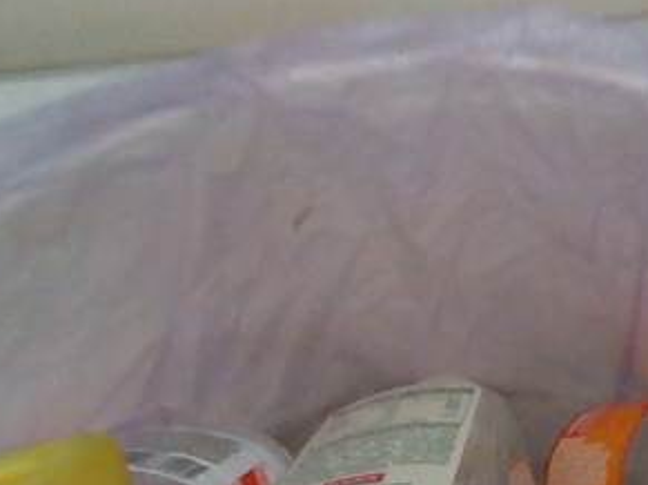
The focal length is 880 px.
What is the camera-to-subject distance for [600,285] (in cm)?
25.4

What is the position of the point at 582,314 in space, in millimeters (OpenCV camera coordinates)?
(80, 23, 268)

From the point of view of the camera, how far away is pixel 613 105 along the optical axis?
0.650ft

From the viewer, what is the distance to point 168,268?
22.9cm

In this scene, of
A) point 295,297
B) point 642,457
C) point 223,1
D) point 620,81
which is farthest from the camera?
point 223,1

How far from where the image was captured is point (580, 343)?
279 millimetres

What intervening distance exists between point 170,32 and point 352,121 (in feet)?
1.372

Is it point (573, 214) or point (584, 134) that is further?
point (573, 214)

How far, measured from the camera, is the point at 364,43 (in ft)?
0.652

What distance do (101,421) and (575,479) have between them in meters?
0.127

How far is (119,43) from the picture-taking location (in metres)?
0.606

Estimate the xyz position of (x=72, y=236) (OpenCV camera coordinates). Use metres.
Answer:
(-0.054, -0.002, 0.204)

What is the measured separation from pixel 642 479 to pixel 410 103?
11.2 cm

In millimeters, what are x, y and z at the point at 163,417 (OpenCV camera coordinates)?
(-43, 48, 258)

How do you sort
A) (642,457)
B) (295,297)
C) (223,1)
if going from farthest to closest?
(223,1), (295,297), (642,457)

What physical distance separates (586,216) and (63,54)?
0.465 meters

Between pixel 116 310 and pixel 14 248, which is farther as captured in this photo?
pixel 116 310

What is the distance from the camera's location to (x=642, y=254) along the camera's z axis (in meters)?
0.235

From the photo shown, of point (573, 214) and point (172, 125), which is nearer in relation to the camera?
point (172, 125)

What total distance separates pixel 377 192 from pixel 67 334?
0.083 metres

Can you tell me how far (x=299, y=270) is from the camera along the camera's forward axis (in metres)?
0.255

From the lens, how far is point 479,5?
0.601 metres

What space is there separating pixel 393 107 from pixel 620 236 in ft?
0.246
